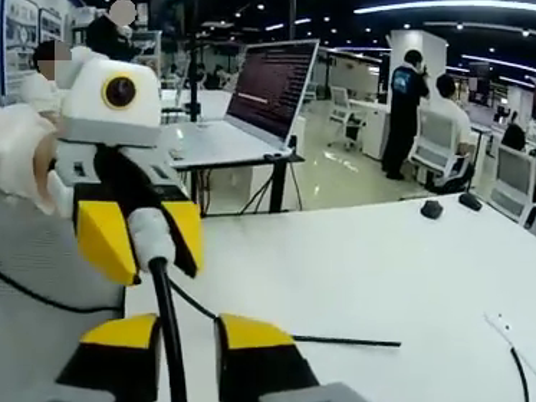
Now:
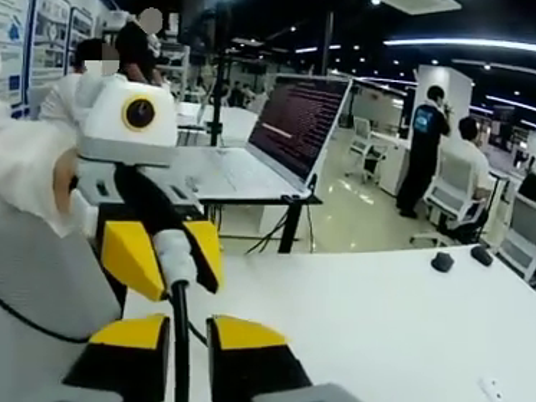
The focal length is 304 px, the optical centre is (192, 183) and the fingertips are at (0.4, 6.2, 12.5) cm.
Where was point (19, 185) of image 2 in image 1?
[3, 170]
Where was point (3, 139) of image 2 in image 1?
out of view
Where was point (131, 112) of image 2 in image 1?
[111, 91]
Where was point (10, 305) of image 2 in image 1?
[13, 278]
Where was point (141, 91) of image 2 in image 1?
[121, 68]
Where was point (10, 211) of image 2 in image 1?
out of view
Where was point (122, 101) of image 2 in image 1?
[102, 79]
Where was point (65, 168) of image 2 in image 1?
[44, 153]
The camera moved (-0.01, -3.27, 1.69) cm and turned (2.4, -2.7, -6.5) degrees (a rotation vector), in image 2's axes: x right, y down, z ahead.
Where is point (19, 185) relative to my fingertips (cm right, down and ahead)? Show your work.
Same point in image 1: (3, 170)
Lens distortion: too large to triangulate
Depth by eye: about 26.6 cm
Right of the camera: about -17.2 cm
Down from the camera: about 0.2 cm
Offset = (right, down, depth) - fingertips = (-17.2, 0.2, 26.6) - (0.4, 6.2, 12.5) = (-17.6, -6.0, 14.1) cm
Is that point where the fingertips would close? no
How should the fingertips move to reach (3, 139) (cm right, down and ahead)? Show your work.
Same point in image 1: out of view, so can't triangulate
Depth by eye: about 26.4 cm
Right of the camera: about -19.3 cm
Down from the camera: about -4.4 cm
Offset = (right, down, depth) - fingertips = (-19.3, -4.4, 26.4) - (0.4, 6.2, 12.5) = (-19.7, -10.6, 13.9) cm
Is that point where the fingertips would close? no
